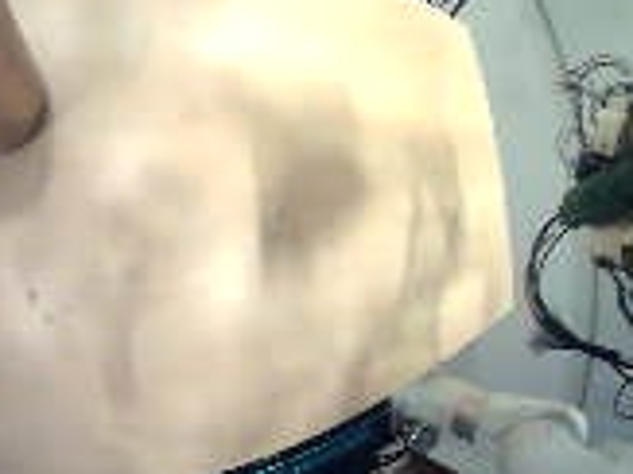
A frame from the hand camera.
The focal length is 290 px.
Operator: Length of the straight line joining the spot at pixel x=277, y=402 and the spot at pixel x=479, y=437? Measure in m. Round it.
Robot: Roughly 0.31 metres.
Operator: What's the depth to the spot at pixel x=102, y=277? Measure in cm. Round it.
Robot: It's roughly 24 centimetres from the lens.
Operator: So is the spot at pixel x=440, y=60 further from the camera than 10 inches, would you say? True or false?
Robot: true
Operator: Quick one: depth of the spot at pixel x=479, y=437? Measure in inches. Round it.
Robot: Looks like 14 inches.
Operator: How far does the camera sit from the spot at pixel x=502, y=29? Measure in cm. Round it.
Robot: It's about 85 centimetres away.
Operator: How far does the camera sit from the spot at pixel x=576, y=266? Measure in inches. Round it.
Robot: About 32 inches.
